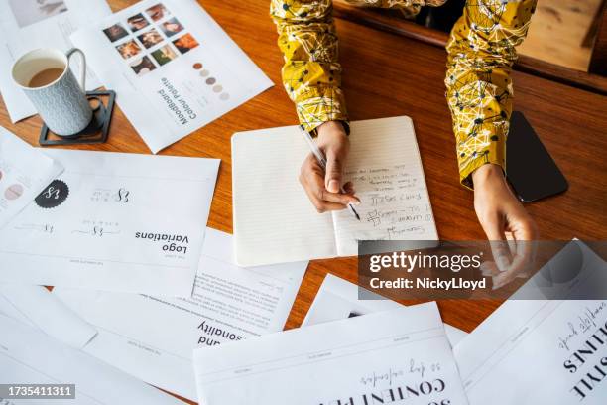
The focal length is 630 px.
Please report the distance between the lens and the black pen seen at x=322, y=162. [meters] 0.774 meters
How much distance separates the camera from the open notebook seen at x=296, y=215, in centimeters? 75.8 centimeters
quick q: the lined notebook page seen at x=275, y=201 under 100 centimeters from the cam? yes
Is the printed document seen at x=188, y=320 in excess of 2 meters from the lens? no
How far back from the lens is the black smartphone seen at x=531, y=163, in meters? 0.772 meters
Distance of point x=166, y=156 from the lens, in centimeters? 80.0 centimeters
